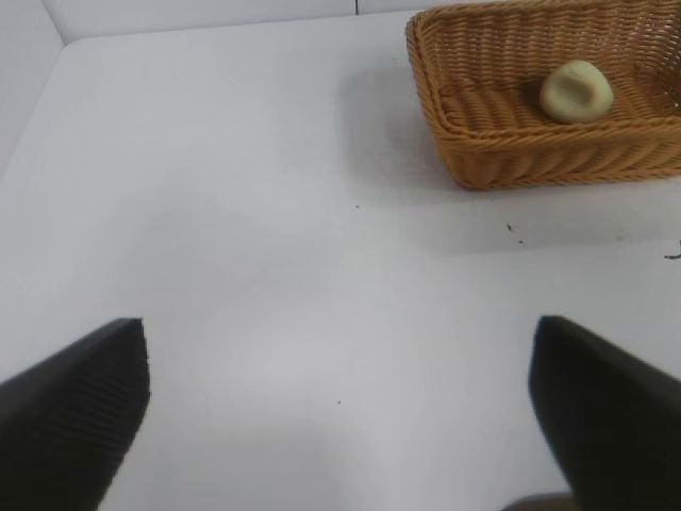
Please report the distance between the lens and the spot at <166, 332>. 37.2 cm
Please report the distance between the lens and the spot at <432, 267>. 40.0 cm
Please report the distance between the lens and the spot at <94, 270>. 40.5 cm
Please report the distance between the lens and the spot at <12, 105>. 49.6 cm
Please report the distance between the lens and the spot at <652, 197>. 43.6 cm
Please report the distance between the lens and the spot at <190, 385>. 35.0 cm
